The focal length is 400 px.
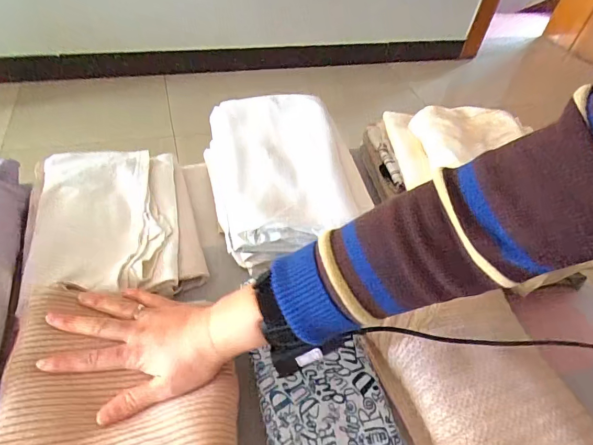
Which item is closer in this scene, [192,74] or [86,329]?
[86,329]

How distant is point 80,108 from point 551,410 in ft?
5.319

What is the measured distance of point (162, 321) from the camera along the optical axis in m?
0.371

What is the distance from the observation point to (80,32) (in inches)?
56.59

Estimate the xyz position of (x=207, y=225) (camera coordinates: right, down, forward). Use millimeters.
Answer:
(-125, 5, 552)

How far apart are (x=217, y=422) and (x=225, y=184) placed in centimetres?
30.4

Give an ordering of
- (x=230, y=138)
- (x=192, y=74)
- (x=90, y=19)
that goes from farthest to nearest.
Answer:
(x=192, y=74) > (x=90, y=19) > (x=230, y=138)

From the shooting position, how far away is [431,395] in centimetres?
38.2

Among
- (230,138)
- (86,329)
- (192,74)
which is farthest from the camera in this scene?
(192,74)

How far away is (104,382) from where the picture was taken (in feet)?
1.154

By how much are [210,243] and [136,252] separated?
0.313 feet

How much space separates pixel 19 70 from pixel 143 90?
1.679 feet

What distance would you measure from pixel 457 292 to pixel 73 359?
337mm

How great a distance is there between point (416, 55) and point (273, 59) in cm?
77.5

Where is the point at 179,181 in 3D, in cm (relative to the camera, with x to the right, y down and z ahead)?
(-17.2, -6.0, 58.1)

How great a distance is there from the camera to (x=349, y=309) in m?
0.310

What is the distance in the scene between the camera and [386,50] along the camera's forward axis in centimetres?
196.3

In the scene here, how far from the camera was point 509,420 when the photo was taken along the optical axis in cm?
36.7

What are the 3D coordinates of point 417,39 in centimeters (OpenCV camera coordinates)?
(60.4, -91.4, 196.7)

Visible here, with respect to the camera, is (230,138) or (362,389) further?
(230,138)

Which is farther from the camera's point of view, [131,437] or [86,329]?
[86,329]

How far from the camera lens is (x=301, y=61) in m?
1.923

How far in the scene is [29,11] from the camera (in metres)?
1.323
